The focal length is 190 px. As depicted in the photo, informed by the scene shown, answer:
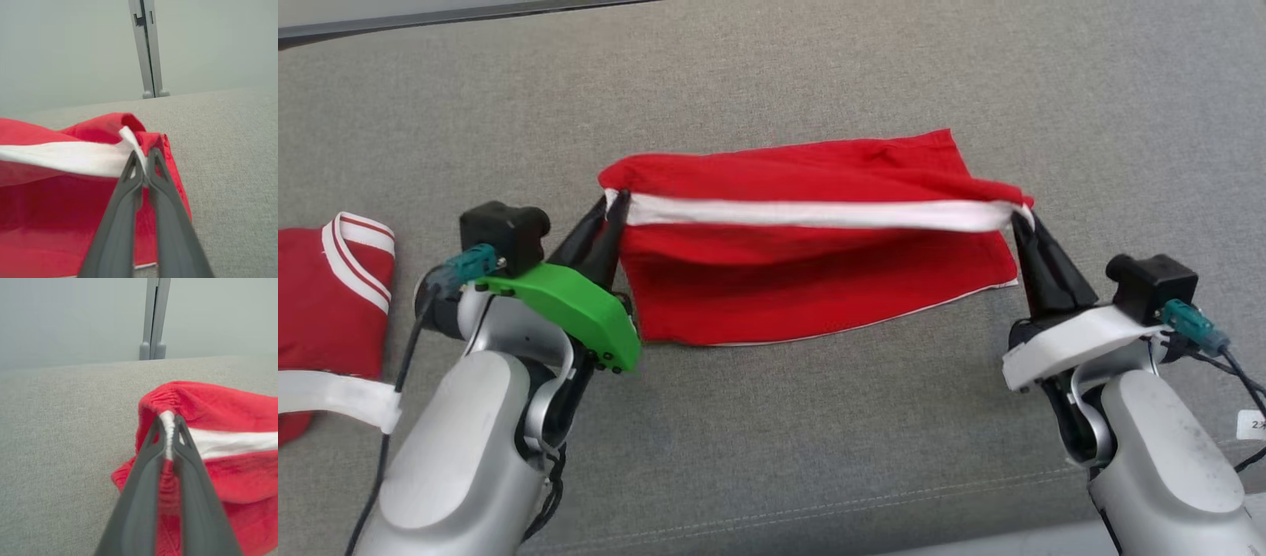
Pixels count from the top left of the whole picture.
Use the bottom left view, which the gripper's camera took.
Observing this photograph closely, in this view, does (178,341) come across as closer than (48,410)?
No

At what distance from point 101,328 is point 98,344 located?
0.057 m

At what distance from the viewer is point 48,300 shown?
21.28 inches

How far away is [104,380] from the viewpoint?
329mm

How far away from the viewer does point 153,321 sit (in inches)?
25.95

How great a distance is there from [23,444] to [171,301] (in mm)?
622

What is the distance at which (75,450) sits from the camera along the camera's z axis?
22.8 centimetres

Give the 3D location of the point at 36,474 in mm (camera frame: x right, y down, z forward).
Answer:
(-105, 59, 207)

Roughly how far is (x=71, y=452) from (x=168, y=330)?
2.039 ft

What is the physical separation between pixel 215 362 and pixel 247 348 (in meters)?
0.583

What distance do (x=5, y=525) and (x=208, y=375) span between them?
1.184 ft

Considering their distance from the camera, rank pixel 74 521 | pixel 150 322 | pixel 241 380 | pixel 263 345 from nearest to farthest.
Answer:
1. pixel 74 521
2. pixel 241 380
3. pixel 150 322
4. pixel 263 345

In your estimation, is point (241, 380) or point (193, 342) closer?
point (241, 380)

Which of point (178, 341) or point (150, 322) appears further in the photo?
point (178, 341)

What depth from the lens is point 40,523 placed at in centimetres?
17.8

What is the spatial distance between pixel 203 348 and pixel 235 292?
9.22 inches

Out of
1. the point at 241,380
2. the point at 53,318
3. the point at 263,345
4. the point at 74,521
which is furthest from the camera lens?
the point at 263,345

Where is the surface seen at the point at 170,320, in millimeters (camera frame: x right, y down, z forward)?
(116, -352, 665)

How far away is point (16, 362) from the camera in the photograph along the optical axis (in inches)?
25.47

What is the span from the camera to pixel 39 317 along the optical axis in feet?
1.866

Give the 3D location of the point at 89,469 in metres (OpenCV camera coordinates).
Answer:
(-0.052, 0.057, 0.213)

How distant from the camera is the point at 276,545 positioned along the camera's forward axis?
171 mm

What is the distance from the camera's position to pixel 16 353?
62.8 centimetres
